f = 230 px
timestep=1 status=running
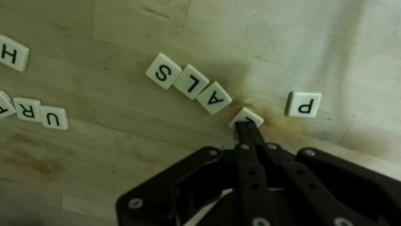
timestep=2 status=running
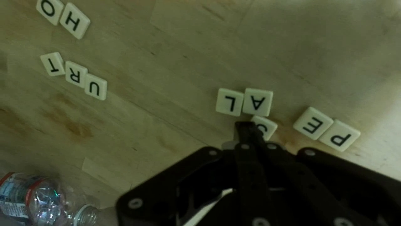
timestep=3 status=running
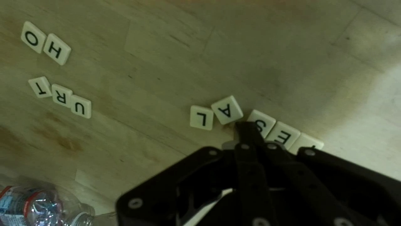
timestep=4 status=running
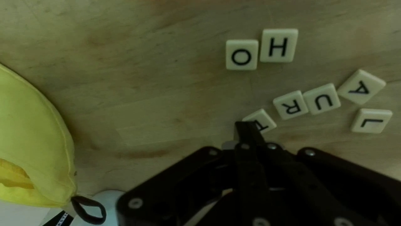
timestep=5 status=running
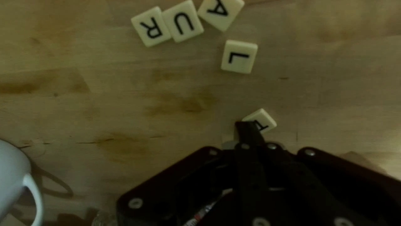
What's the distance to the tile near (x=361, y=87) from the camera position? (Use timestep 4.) Roughly 0.139 metres.
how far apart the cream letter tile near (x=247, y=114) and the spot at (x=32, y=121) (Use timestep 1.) Roughly 0.173 metres.
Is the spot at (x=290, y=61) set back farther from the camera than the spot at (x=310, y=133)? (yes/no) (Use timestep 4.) No.
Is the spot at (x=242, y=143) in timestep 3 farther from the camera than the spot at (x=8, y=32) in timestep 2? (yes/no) No.
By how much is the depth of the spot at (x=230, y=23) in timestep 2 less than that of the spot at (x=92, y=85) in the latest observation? 0.028 metres.
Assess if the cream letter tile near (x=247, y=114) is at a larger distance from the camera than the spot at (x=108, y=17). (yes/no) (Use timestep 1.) Yes.
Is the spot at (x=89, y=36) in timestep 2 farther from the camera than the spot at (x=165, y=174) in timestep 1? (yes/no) Yes.
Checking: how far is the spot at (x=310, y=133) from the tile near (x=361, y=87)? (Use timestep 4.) Roughly 0.049 metres.
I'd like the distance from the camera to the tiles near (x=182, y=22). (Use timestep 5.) Roughly 0.129 metres.
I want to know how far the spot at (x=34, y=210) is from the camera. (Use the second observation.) Roughly 0.240 metres.
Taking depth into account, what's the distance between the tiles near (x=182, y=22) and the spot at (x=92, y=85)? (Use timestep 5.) Roughly 0.090 metres.
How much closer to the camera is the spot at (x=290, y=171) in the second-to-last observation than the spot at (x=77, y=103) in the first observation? 0.078 metres.
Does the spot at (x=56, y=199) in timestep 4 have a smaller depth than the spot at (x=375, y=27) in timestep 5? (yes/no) No.
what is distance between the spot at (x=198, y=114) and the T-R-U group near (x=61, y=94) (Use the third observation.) Roughly 0.127 metres.
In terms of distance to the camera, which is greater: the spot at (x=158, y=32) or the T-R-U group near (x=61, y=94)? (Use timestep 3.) The T-R-U group near (x=61, y=94).
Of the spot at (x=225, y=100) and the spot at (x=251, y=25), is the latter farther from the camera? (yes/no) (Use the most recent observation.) No.
